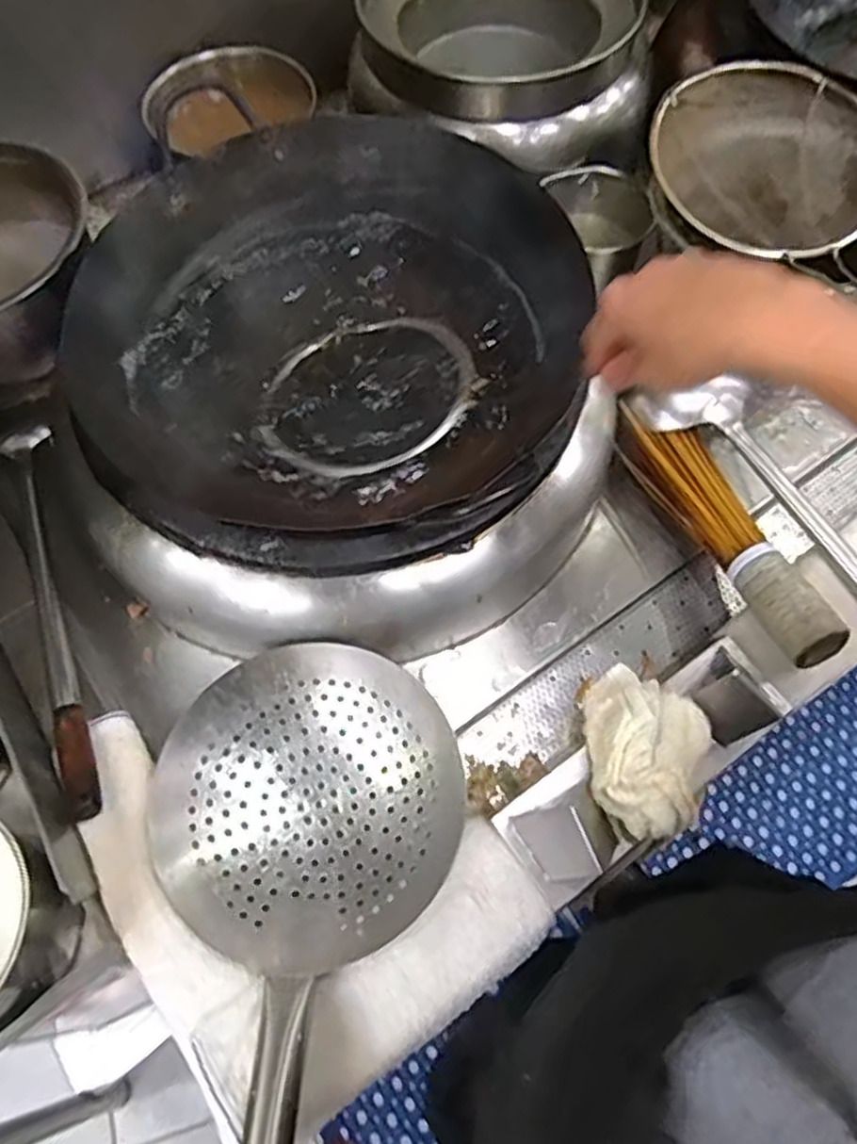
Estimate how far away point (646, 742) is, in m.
0.53
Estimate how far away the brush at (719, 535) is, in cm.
65.9
